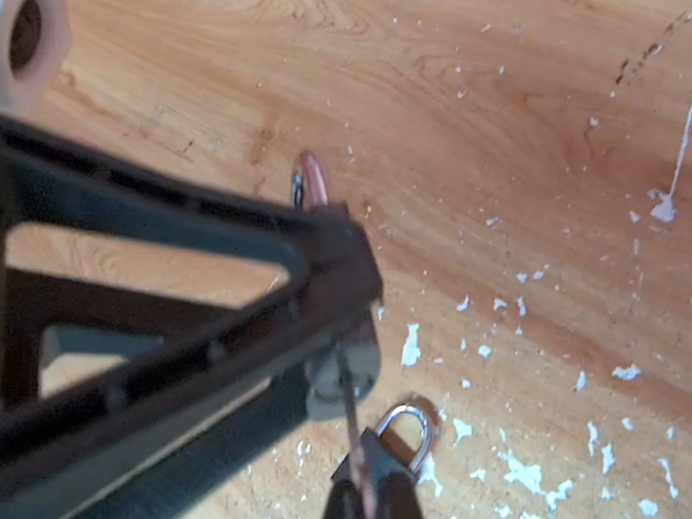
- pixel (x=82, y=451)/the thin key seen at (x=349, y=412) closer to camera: pixel (x=82, y=451)
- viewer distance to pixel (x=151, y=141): 46.4 cm
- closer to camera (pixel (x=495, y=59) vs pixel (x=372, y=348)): pixel (x=372, y=348)
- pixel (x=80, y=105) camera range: 50.9 cm
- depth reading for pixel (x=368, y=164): 38.5 cm
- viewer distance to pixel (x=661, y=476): 27.8 cm
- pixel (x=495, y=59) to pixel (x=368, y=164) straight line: 9.9 cm
